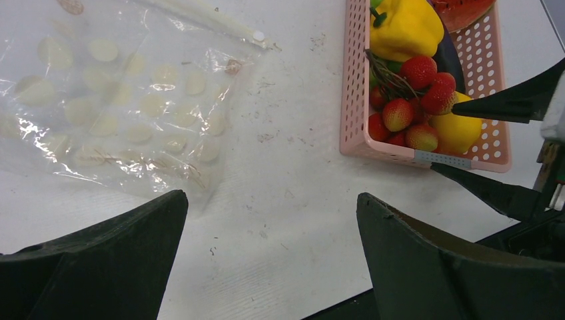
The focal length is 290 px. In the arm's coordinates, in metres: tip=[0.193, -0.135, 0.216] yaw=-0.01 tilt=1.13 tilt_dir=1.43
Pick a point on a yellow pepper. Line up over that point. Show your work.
Yellow pepper: at (406, 27)
Spot straight below the gripper: (232, 215)
Gap right in the image ~ 0.181 m
Gap up in the image ~ 0.216 m
Image right, in the arm's axes = (cos(yaw), sin(yaw)) = (cos(-0.01), sin(-0.01)) = (1.000, -0.010)
Image up, in the arm's axes = (-sin(yaw), cos(yaw)) = (0.010, 1.000)
Move = gap right * image right + gap up * image up = 0.181 * (1.000, -0.010) + 0.216 * (0.010, 1.000) = (0.183, 0.214) m
Target = tip + move = (0.193, -0.135) + (0.183, 0.214) = (0.376, 0.079) m
Length of the move = sqrt(0.183**2 + 0.214**2) = 0.282 m
Lined up to begin with (within 0.02 m)? 0.282 >= 0.02, so no
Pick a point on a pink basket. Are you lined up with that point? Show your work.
Pink basket: at (356, 143)
Spot straight below the gripper: (232, 215)
Gap right in the image ~ 0.135 m
Gap up in the image ~ 0.083 m
Image right, in the arm's axes = (cos(yaw), sin(yaw)) = (cos(-0.01), sin(-0.01)) = (1.000, -0.010)
Image up, in the arm's axes = (-sin(yaw), cos(yaw)) = (0.010, 1.000)
Move = gap right * image right + gap up * image up = 0.135 * (1.000, -0.010) + 0.083 * (0.010, 1.000) = (0.136, 0.082) m
Target = tip + move = (0.193, -0.135) + (0.136, 0.082) = (0.329, -0.053) m
Length of the move = sqrt(0.136**2 + 0.082**2) = 0.159 m
Lined up (within 0.02 m)? 0.159 >= 0.02, so no
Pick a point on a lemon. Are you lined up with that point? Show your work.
Lemon: at (458, 128)
Spot straight below the gripper: (232, 215)
Gap right in the image ~ 0.284 m
Gap up in the image ~ 0.116 m
Image right, in the arm's axes = (cos(yaw), sin(yaw)) = (cos(-0.01), sin(-0.01)) = (1.000, -0.010)
Image up, in the arm's axes = (-sin(yaw), cos(yaw)) = (0.010, 1.000)
Move = gap right * image right + gap up * image up = 0.284 * (1.000, -0.010) + 0.116 * (0.010, 1.000) = (0.285, 0.113) m
Target = tip + move = (0.193, -0.135) + (0.285, 0.113) = (0.478, -0.022) m
Length of the move = sqrt(0.285**2 + 0.113**2) = 0.307 m
Lined up (within 0.02 m)? 0.307 >= 0.02, so no
